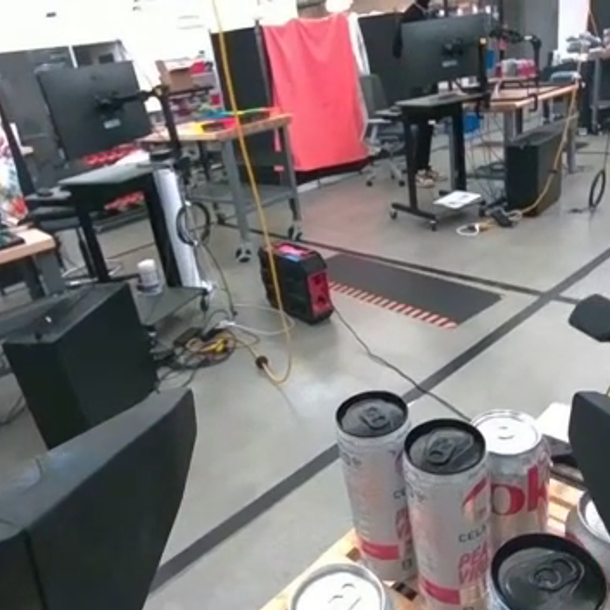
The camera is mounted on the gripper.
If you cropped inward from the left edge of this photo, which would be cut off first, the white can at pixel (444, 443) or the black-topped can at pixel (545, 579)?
The white can
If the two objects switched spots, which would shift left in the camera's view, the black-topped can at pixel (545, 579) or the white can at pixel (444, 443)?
The black-topped can
